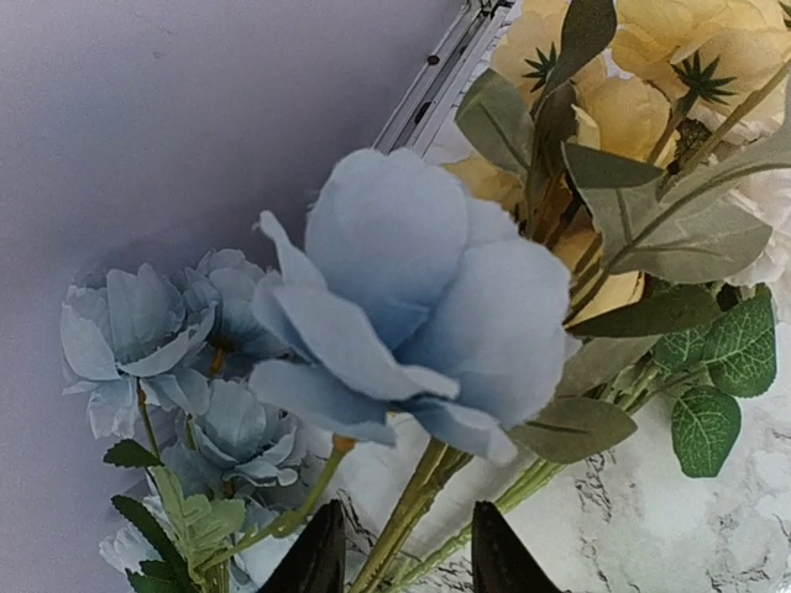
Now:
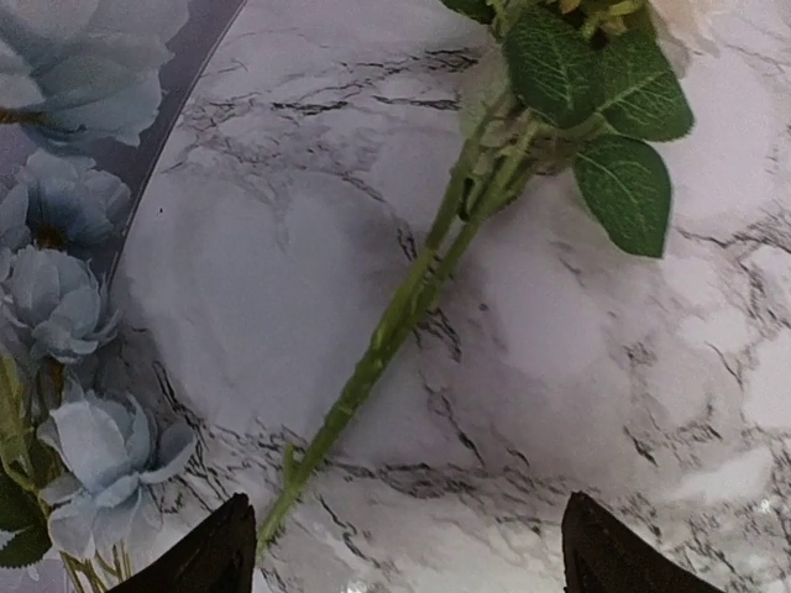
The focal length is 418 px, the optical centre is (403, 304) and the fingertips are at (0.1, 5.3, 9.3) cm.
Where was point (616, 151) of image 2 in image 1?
[707, 401]
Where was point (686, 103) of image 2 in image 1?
[775, 362]
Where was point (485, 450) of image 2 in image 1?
[613, 582]
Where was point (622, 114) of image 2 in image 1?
[721, 370]
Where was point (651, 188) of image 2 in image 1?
[724, 432]
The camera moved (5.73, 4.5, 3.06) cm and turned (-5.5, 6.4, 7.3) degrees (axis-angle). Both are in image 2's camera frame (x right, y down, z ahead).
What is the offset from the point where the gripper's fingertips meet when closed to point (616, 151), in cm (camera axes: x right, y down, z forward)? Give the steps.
In image 1: (707, 401)
Lens distortion: too large to triangulate
Estimated depth ≈ 10.0 cm
Right of the camera ≈ 5.9 cm
Down from the camera ≈ -4.2 cm
Offset = (right, down, depth) − fingertips = (5.9, -4.2, 10.0) − (0.1, 5.3, 9.3) = (5.8, -9.5, 0.7) cm
Between the fingers? no
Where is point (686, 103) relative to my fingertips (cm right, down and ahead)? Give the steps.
In image 1: (775, 362)
Lens distortion: too large to triangulate
Estimated depth ≈ 9.5 cm
Right of the camera ≈ 8.5 cm
Down from the camera ≈ -6.1 cm
Offset = (right, down, depth) − fingertips = (8.5, -6.1, 9.5) − (0.1, 5.3, 9.3) = (8.4, -11.4, 0.2) cm
Between the fingers? no
